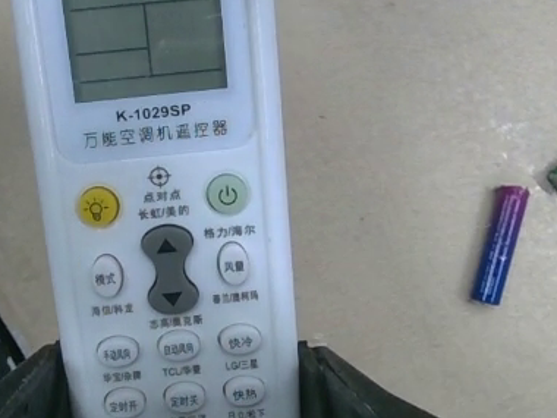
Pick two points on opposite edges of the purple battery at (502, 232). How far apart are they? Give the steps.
Actual size ≈ 4.3 cm
Edges: (485, 304), (513, 186)
Size in pixels = √((513 - 485)² + (304 - 186)²) = 121 px
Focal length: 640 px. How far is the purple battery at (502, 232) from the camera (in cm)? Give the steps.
Distance = focal length · actual size / size in pixels = 640 · 4.3 / 121 = 22.7 cm
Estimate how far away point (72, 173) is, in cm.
11.9
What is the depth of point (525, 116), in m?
0.230
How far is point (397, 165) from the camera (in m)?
0.233
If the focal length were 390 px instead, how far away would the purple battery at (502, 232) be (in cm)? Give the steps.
Distance = focal length · actual size / size in pixels = 390 · 4.3 / 121 = 13.9 cm
